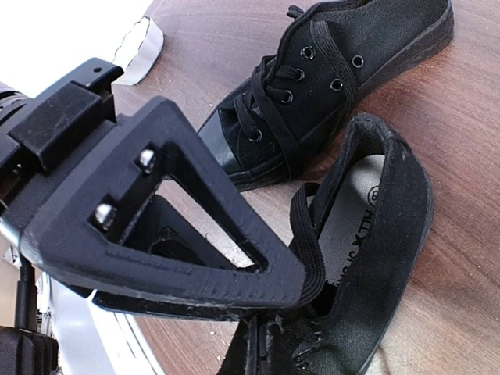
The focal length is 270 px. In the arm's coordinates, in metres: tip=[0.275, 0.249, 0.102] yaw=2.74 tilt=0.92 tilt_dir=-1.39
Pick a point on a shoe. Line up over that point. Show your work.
Shoe: at (323, 66)
Where the gripper would land: (294, 315)
Error right in the image ≈ 0.028 m
Error up in the image ≈ 0.137 m
Image right, in the arm's axes = (cos(yaw), sin(yaw)) = (cos(2.74), sin(2.74)) = (-0.920, 0.391)
Image up, in the arm's axes = (-sin(yaw), cos(yaw)) = (-0.391, -0.920)
Move = error right × image right + error up × image up = 0.028 × (-0.920, 0.391) + 0.137 × (-0.391, -0.920) = (-0.079, -0.115) m
Target = tip + move = (0.275, 0.249) + (-0.079, -0.115) = (0.196, 0.134) m
Length of the move = √((-0.079)² + (-0.115)²) = 0.140 m
Lined up already (within 0.02 m)? 0.140 ≥ 0.02, so no
